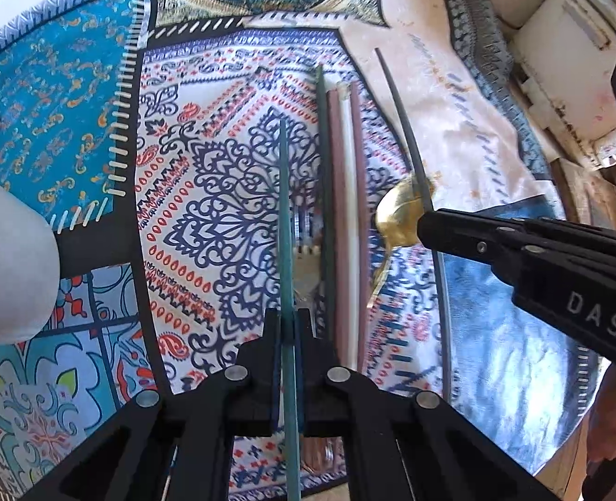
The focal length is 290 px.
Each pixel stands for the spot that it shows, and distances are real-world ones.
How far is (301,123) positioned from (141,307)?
14.5 centimetres

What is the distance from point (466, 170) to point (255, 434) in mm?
222

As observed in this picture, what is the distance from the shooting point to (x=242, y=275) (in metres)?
0.14

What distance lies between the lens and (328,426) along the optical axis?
0.07 meters

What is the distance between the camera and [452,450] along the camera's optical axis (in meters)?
0.05

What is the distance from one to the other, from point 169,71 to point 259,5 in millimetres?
128

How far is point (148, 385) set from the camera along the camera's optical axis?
4.63 inches

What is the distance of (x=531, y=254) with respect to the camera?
0.222 ft

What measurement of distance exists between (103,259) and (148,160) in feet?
0.20

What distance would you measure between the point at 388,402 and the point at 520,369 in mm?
190

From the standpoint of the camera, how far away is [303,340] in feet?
0.32

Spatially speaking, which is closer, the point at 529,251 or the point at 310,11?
the point at 529,251

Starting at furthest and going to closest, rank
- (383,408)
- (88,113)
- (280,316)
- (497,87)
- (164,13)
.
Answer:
1. (497,87)
2. (164,13)
3. (88,113)
4. (280,316)
5. (383,408)

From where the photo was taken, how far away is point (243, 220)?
0.489 feet

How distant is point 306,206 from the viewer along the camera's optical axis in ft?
0.52

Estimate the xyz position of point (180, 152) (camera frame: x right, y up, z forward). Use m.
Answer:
(-0.073, 0.057, 0.148)

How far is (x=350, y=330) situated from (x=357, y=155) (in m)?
0.10

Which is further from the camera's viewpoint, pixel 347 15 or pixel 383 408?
pixel 347 15

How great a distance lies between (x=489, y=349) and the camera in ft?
0.55

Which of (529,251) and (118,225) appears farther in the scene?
(118,225)

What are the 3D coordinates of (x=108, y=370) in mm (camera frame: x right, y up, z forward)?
(-103, -64, 114)

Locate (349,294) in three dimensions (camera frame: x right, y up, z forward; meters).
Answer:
(0.022, -0.023, 0.146)

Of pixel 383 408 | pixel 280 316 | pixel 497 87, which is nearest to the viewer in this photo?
pixel 383 408
